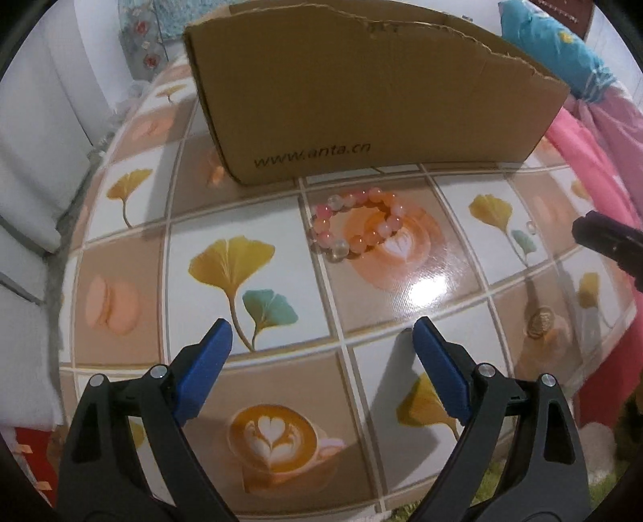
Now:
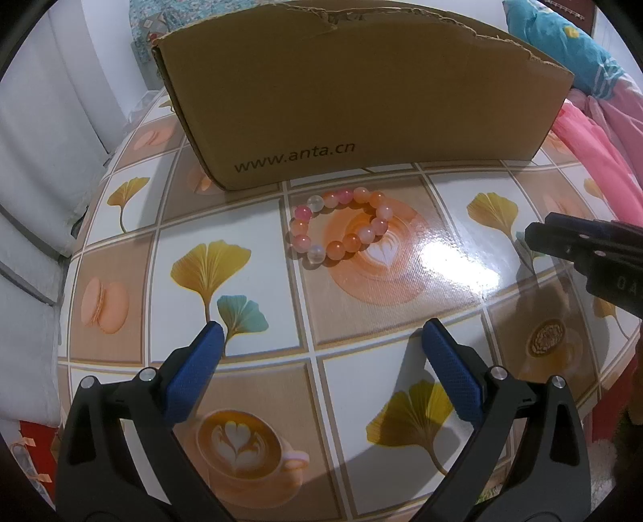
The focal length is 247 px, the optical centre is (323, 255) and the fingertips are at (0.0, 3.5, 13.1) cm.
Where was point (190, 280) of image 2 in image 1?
[211, 276]
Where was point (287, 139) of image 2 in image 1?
[308, 136]
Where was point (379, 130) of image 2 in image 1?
[395, 134]
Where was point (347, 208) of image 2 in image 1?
[363, 206]
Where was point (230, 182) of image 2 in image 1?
[247, 177]
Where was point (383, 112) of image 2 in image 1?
[404, 117]
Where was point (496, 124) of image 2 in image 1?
[498, 132]
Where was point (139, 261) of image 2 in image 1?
[150, 258]
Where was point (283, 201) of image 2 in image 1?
[302, 198]
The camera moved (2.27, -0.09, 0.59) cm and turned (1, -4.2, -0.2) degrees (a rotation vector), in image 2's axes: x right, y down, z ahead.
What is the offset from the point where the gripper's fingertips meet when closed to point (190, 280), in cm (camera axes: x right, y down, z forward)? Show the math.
In image 1: (211, 276)
Lens distortion: too large to triangulate
Depth by eye ≈ 12.8 cm
Right of the camera ≈ -7.7 cm
Down from the camera ≈ 1.5 cm
From the fingertips = (right, down, depth) − fingertips = (-7.7, 1.5, 12.8) − (0.0, 3.5, 13.1) = (-7.7, -2.0, -0.3) cm
Between the fingers? no
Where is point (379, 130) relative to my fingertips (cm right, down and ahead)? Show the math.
In image 1: (395, 134)
Lens distortion: too large to triangulate
Depth by eye ≈ 13.5 cm
Right of the camera ≈ 3.4 cm
Down from the camera ≈ -7.7 cm
From the fingertips = (right, down, depth) − fingertips = (3.4, -7.7, 13.5) − (0.0, 3.5, 13.1) = (3.4, -11.2, 0.4) cm
Between the fingers? no
